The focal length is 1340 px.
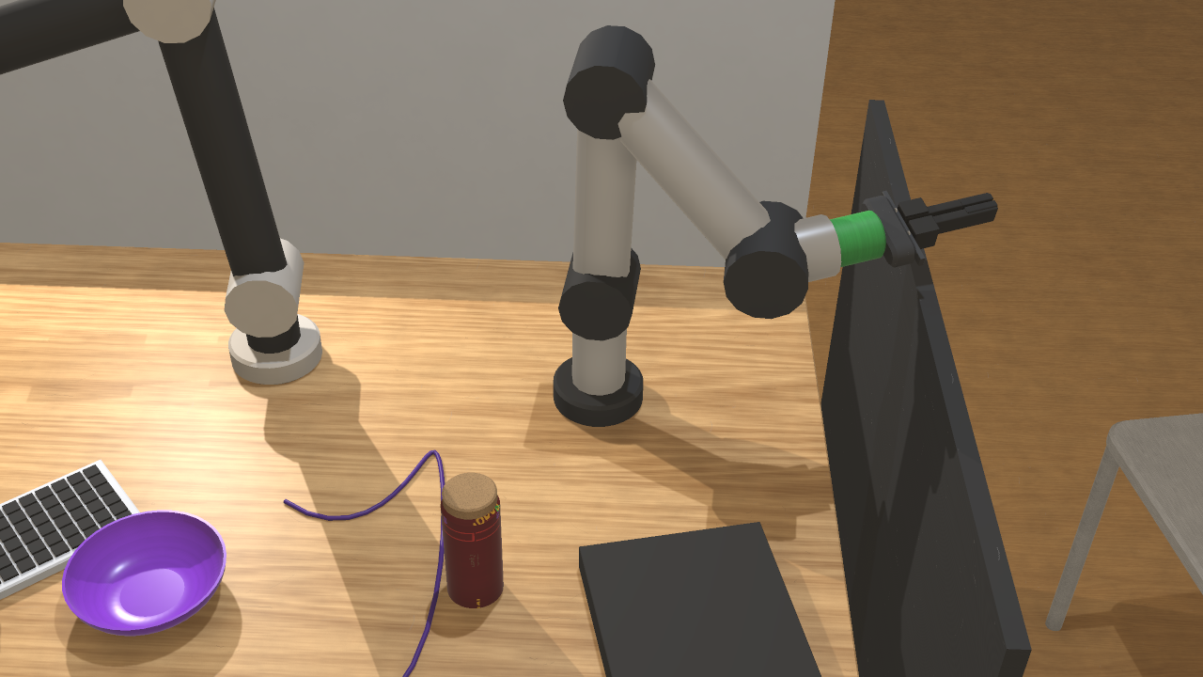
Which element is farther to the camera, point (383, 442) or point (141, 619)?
point (383, 442)

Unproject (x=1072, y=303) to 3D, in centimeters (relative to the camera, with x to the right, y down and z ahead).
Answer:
(108.9, -8.1, 309.7)

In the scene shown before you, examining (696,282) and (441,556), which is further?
(696,282)

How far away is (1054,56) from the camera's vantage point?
4.072 meters

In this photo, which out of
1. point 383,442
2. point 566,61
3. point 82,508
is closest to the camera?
point 82,508

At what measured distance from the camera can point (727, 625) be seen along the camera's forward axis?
4.569 feet

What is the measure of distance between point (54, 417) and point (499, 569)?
64.2 cm

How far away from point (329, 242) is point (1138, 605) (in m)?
1.550

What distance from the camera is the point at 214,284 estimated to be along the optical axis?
1.898m

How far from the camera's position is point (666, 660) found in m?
1.357

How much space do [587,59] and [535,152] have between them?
56.1 centimetres

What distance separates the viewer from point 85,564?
1453 millimetres

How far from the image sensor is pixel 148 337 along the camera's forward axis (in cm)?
180.3

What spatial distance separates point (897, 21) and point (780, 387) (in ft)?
9.223

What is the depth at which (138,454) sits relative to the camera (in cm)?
162.6

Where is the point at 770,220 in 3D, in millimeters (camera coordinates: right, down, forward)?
(177, -124, 1406)

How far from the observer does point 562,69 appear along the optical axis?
186.6cm
